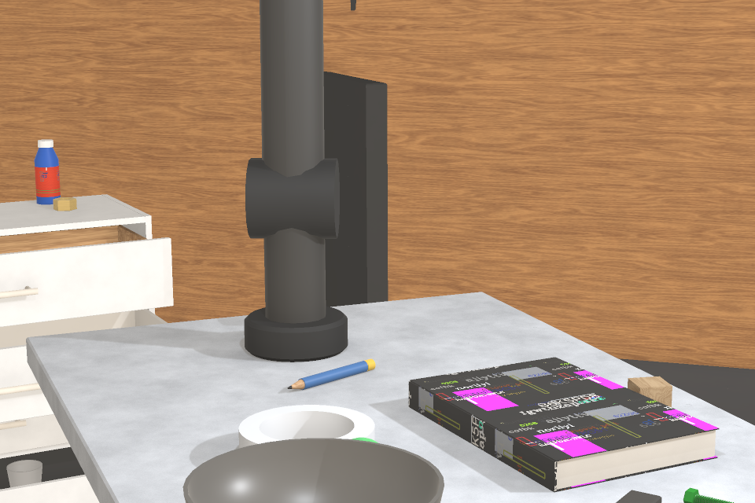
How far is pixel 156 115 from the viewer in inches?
173.57

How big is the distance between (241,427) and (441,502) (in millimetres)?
184

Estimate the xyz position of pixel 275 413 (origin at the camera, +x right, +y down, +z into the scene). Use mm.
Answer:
(-84, 133, 1118)

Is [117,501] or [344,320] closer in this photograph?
[117,501]

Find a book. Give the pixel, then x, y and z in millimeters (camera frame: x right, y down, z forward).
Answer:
(561,423), at (147, 137, 1089)

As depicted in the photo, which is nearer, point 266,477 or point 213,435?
point 266,477

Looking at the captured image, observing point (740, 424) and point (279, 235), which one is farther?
point (279, 235)

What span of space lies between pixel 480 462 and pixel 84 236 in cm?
170.6

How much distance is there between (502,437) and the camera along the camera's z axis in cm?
107.0

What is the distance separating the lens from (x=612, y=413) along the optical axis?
1.113 m

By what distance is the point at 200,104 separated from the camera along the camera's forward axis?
14.286 ft

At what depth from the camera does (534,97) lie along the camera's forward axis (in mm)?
4032

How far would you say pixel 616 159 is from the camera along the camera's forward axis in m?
3.996

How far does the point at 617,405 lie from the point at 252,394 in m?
0.335

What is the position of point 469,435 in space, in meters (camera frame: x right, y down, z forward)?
(0.075, 0.151, 1.118)

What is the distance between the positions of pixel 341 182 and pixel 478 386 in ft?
9.327

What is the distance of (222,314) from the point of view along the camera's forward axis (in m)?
4.480

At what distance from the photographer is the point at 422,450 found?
1.100m
